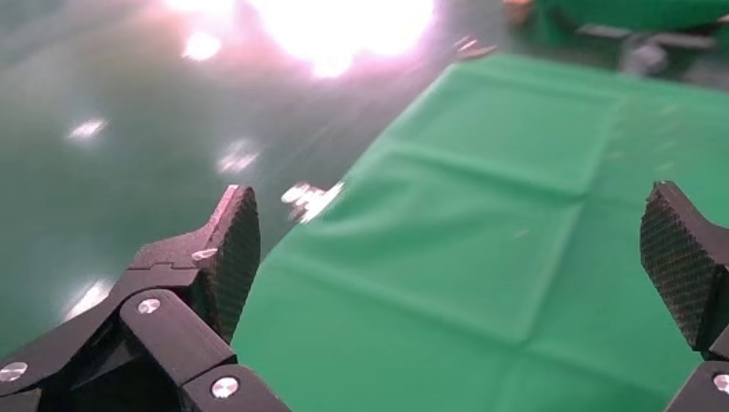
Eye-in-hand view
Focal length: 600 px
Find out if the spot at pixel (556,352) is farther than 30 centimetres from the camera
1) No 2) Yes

2)

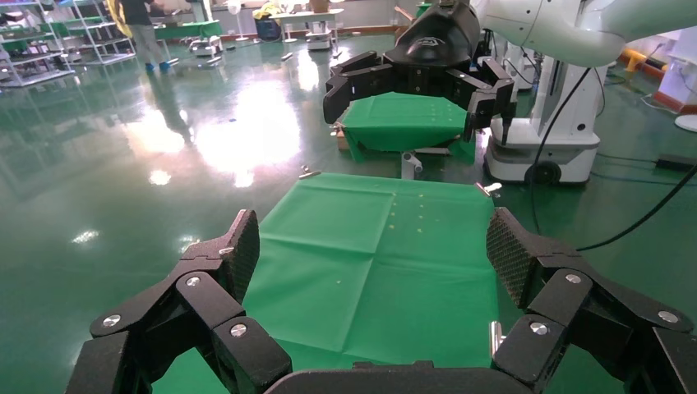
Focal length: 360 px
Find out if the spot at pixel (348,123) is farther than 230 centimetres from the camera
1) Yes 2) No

2)

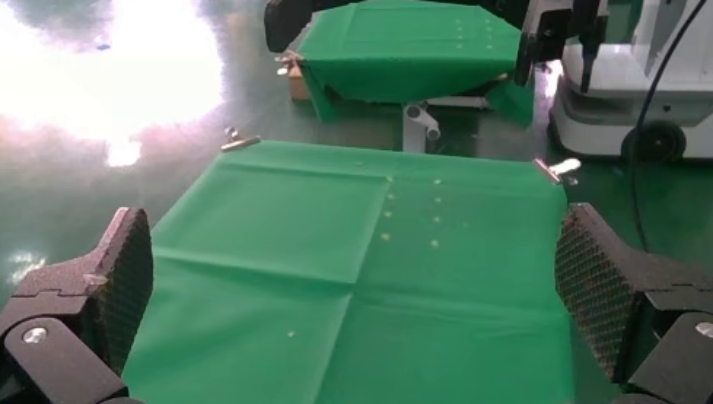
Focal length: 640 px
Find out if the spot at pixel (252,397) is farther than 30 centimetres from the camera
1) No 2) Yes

2)

